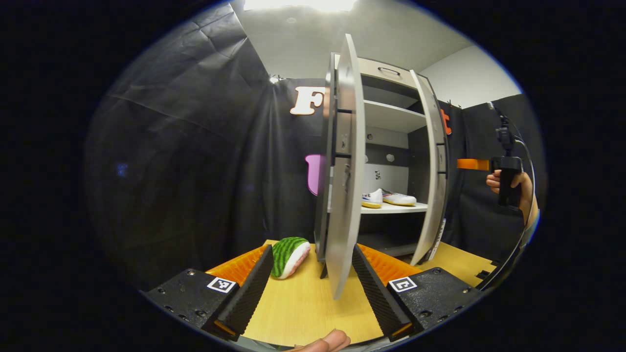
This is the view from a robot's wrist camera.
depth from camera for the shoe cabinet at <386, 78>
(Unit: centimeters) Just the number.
52.4
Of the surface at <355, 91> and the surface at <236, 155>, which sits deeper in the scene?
surface at <236, 155>
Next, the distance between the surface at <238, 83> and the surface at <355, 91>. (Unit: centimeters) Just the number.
68.4
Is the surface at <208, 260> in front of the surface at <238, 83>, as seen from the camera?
yes
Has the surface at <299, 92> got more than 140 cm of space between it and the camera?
no
